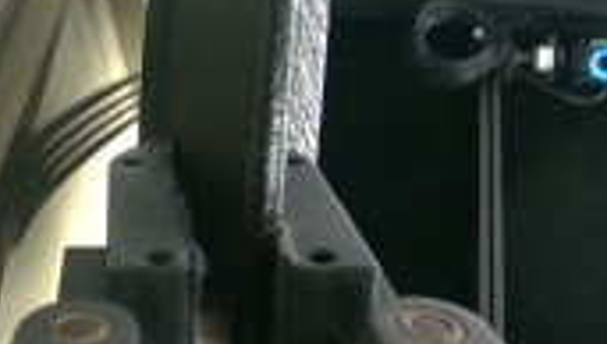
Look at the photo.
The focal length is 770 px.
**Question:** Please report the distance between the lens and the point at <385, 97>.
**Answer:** about 1.63 metres

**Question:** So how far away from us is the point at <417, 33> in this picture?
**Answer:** about 1.63 metres

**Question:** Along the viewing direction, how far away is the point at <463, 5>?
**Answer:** about 1.62 metres

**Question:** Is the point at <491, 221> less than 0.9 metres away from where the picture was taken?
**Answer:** no

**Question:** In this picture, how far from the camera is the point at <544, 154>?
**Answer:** about 1.57 metres

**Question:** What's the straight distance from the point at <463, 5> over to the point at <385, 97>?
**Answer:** about 0.23 metres

